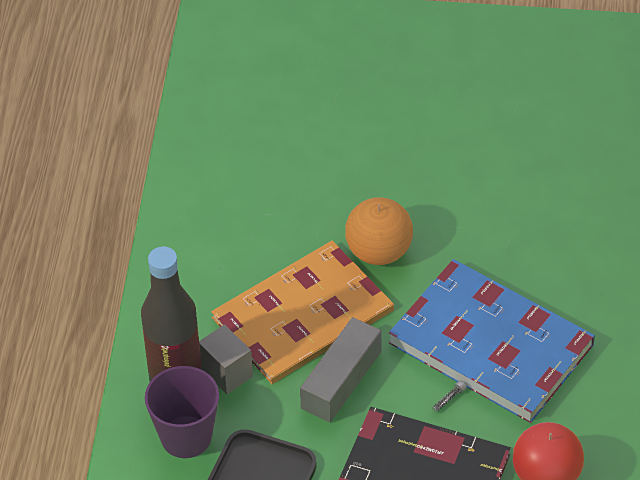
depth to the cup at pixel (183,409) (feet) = 9
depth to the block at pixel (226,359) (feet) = 9
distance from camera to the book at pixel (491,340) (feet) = 9
